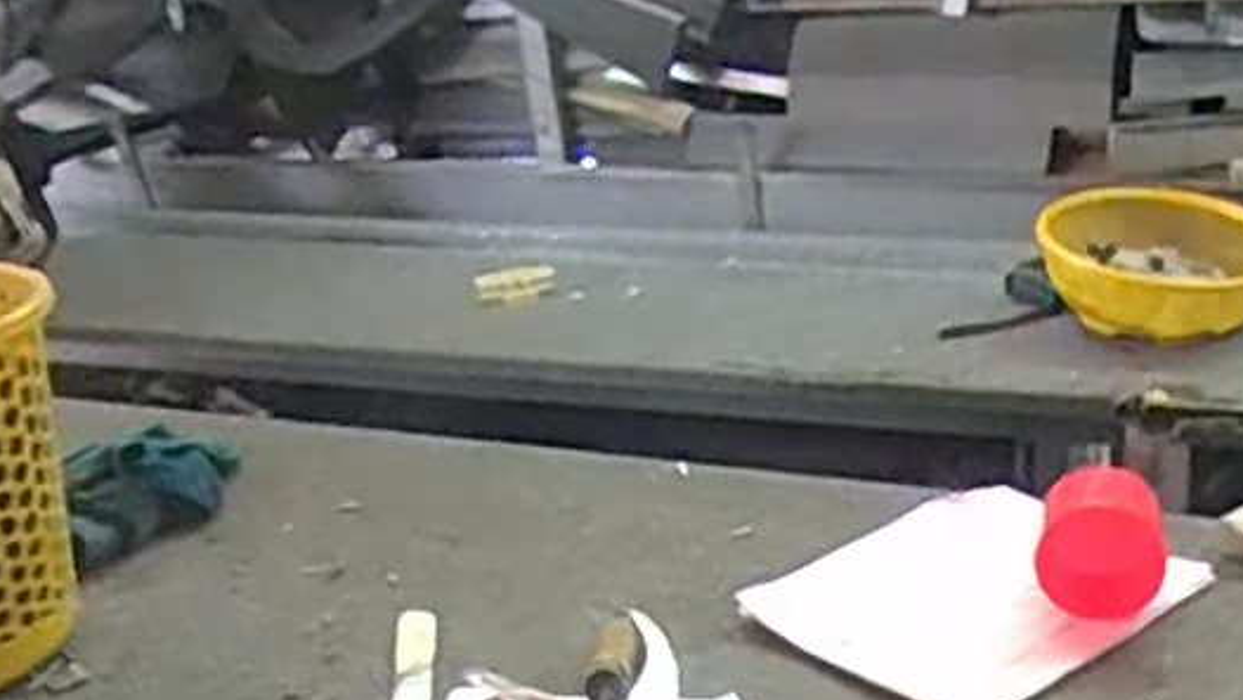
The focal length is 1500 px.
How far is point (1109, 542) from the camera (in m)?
0.766
